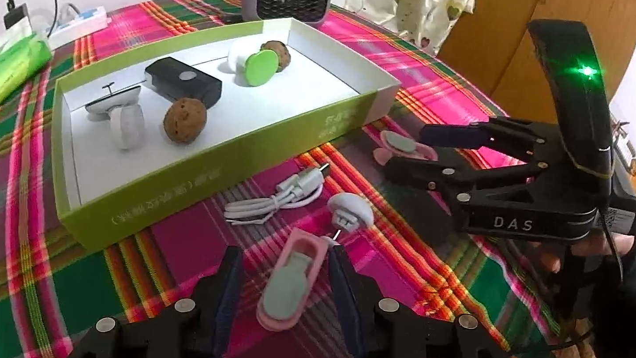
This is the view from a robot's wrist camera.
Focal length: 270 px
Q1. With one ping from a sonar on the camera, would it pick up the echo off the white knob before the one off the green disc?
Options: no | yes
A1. yes

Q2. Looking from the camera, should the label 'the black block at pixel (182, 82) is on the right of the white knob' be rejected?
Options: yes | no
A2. yes

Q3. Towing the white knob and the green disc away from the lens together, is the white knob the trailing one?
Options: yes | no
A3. yes

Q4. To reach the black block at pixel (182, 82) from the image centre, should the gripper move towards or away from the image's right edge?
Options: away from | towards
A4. away from

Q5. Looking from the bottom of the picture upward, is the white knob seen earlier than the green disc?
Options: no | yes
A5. yes

